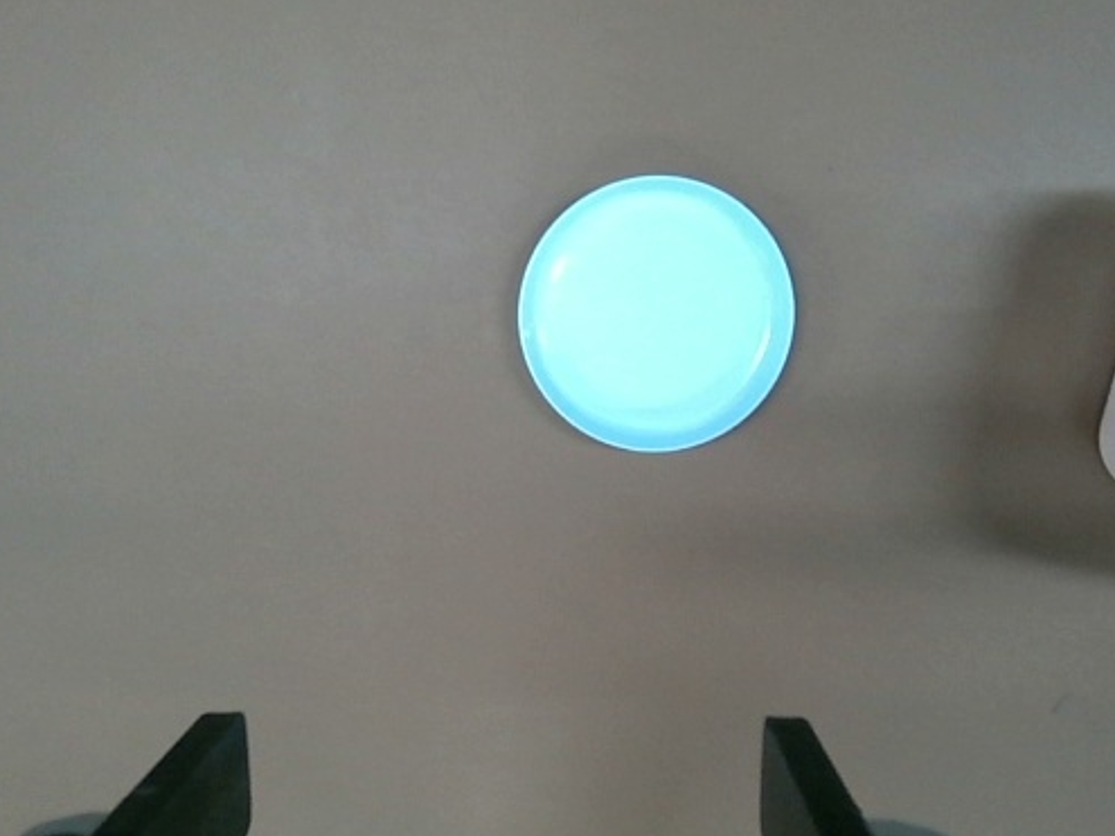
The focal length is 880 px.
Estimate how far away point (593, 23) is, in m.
0.581
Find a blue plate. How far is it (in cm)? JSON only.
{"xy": [658, 300], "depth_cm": 59.9}
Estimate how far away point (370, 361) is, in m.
0.625
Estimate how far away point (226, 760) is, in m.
0.142
